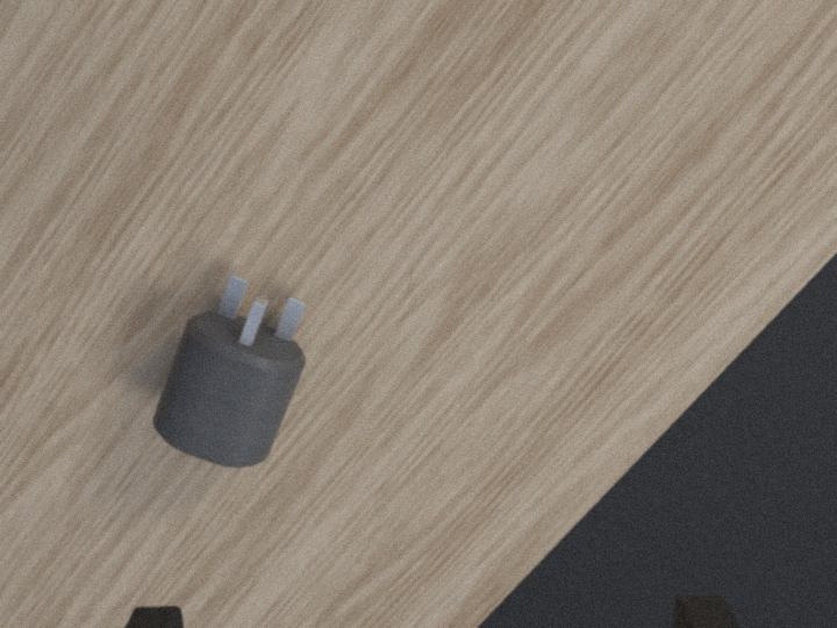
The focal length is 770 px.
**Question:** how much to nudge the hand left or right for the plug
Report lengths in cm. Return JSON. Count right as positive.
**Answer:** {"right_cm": -6.4}

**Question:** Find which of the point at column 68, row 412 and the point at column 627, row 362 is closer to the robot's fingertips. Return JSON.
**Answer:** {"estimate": "point at column 627, row 362"}

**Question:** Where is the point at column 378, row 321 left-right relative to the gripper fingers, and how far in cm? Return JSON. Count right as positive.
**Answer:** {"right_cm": -1.7}

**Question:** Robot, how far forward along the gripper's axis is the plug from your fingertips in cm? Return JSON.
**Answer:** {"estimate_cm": 12.4}

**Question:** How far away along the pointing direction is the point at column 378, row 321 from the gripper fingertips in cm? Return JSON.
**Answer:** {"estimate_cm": 16.3}

